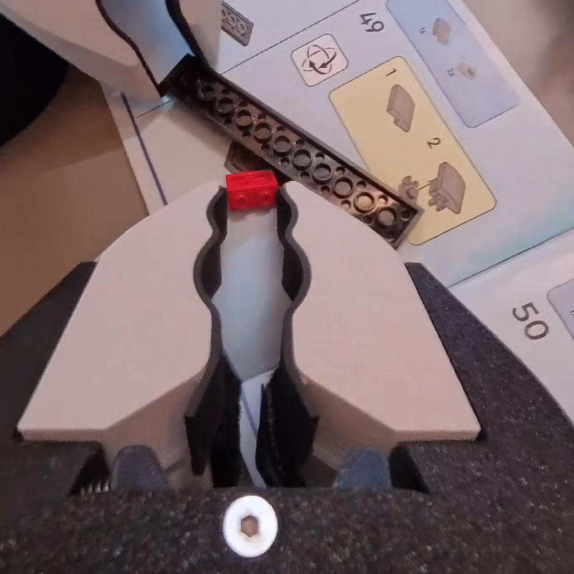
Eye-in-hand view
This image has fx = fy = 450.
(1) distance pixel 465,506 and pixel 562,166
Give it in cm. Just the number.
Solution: 11.4
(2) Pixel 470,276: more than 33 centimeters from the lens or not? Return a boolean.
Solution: False
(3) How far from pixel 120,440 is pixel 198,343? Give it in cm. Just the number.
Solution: 1.9
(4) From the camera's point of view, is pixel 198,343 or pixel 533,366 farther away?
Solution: pixel 533,366
